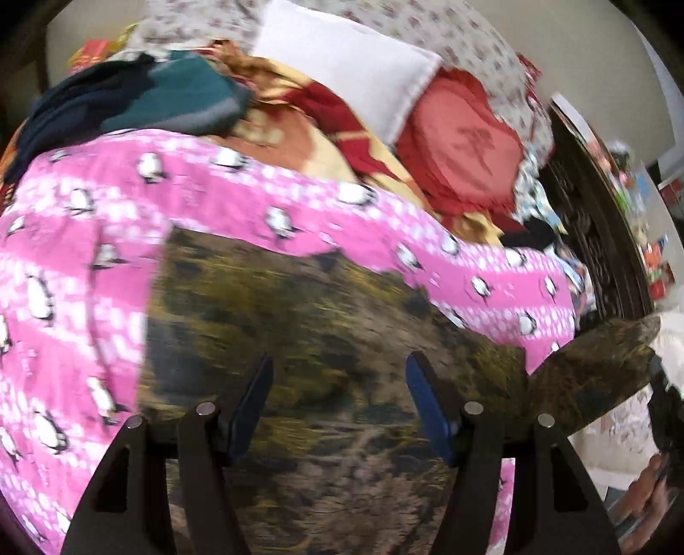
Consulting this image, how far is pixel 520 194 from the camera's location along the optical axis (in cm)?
55.2

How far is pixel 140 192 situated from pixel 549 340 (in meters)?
0.721

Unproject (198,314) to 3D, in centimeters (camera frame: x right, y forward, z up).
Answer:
(-11.0, 18.3, -2.1)

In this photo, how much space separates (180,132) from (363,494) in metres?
0.524

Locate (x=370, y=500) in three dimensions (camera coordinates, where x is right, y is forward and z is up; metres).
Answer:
(0.035, 0.221, -0.240)

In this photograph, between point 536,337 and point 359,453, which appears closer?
point 359,453

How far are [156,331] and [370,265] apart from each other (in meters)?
0.249

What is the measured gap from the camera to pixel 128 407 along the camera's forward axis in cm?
15.5

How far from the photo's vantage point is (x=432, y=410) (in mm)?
80

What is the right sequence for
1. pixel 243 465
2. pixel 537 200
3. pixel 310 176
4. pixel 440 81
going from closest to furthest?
1. pixel 243 465
2. pixel 310 176
3. pixel 440 81
4. pixel 537 200

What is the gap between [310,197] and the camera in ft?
1.098

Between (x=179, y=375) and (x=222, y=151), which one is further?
(x=222, y=151)

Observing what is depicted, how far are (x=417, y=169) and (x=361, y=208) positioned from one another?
1.157ft

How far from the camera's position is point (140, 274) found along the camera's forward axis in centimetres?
17.5

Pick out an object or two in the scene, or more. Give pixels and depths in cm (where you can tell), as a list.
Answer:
- pink penguin blanket (77, 239)
- red cloth (461, 145): 51.5 cm
- floral sheet (461, 38)
- white pillow (342, 64): 38.2 cm
- dark carved wooden headboard (598, 239)
- camouflage-print garment (324, 324): 23.4 cm

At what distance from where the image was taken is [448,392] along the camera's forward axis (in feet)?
0.274

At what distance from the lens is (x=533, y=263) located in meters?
0.441

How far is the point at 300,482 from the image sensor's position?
20.6 centimetres
